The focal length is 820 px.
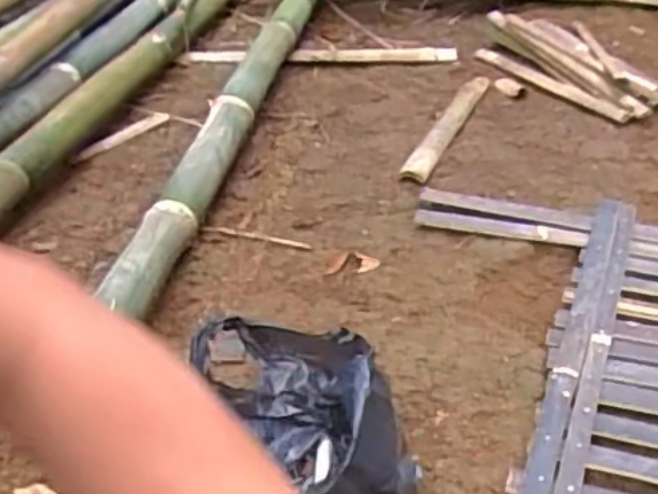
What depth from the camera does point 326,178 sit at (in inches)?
50.93

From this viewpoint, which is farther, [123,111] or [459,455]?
[123,111]

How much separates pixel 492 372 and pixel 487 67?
87.1 centimetres

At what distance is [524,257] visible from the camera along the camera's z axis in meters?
1.063

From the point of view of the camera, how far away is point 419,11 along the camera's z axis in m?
1.862

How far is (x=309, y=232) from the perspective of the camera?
1.172m

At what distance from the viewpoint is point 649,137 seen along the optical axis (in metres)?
1.327

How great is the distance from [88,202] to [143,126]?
0.252 m

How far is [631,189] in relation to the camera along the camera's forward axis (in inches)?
46.39

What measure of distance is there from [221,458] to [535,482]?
45.5cm

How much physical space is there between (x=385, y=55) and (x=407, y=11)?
0.887ft

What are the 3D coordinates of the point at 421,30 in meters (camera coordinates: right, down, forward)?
(0.214, -0.477, 1.781)

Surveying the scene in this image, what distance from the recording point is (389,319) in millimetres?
989

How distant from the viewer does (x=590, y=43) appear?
1.562m

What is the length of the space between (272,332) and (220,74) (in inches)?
35.64

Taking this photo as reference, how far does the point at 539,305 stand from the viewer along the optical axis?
990 millimetres

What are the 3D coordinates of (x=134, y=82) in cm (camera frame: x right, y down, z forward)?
(-34.7, -30.5, 156.7)

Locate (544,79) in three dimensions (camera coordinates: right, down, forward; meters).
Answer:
(0.413, -0.316, 1.498)

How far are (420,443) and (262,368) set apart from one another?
17.9 cm
